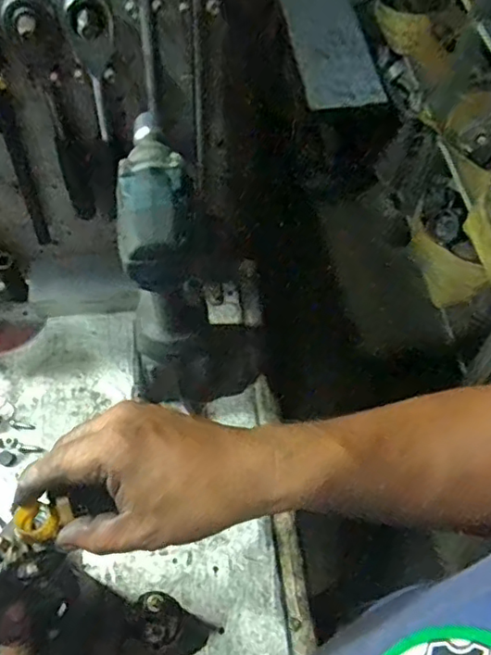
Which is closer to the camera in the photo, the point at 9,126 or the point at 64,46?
the point at 64,46

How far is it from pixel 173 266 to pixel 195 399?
0.826 ft

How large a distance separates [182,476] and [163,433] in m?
0.027

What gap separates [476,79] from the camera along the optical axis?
1776mm

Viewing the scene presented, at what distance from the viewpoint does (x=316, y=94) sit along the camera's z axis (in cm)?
190.2

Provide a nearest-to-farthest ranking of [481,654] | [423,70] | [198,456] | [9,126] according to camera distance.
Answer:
[481,654] < [198,456] < [9,126] < [423,70]

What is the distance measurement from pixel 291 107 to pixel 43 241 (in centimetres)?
138.2

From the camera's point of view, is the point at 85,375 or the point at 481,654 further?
the point at 85,375

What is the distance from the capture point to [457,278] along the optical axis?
66.09 inches

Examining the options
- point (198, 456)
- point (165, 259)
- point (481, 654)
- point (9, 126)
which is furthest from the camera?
point (9, 126)

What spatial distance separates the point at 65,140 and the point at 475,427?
0.478 metres

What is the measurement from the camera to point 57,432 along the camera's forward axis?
2.235 feet

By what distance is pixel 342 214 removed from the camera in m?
1.924

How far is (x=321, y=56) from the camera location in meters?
1.903

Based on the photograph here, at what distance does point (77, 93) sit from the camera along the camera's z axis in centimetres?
57.8

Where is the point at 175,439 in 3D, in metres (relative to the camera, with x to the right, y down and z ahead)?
(-0.041, 0.065, 0.331)

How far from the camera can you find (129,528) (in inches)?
12.97

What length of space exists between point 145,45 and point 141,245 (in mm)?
204

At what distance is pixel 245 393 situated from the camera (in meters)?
0.718

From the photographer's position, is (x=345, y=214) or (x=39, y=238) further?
(x=345, y=214)

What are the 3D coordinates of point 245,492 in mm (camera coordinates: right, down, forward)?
(0, 96, 333)

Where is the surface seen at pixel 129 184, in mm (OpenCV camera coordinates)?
(-96, -112, 492)

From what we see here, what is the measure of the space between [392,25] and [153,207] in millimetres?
1869
